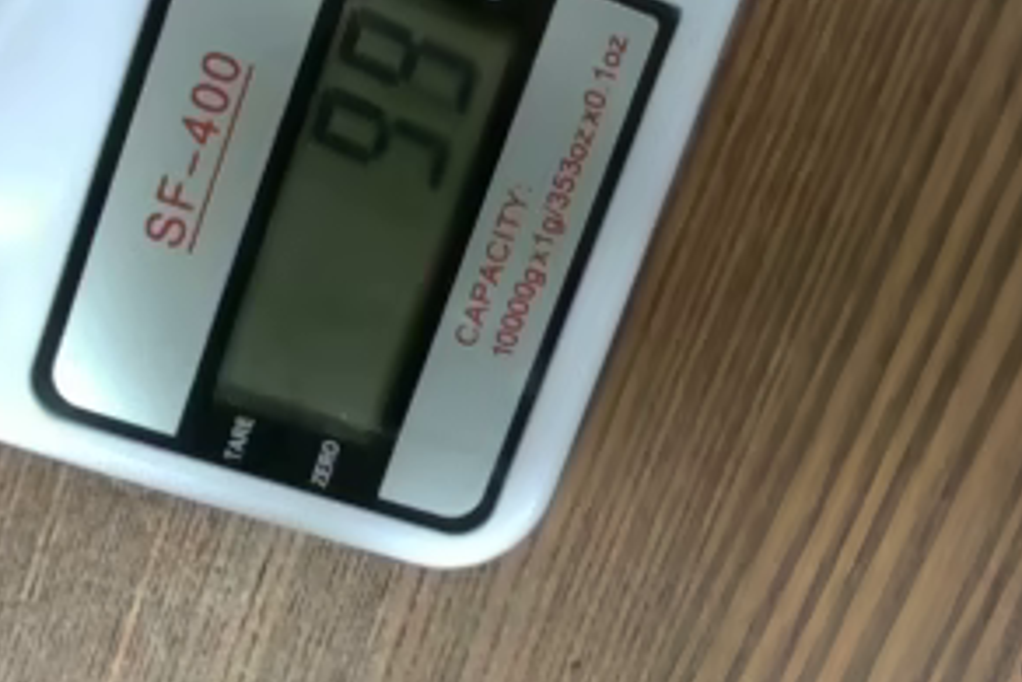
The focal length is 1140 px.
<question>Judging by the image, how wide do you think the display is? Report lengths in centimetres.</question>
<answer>2.0</answer>
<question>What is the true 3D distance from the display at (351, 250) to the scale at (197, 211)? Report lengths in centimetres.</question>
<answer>1.8</answer>
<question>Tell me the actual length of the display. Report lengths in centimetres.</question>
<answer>5.1</answer>
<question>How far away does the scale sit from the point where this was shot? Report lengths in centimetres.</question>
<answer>12.7</answer>
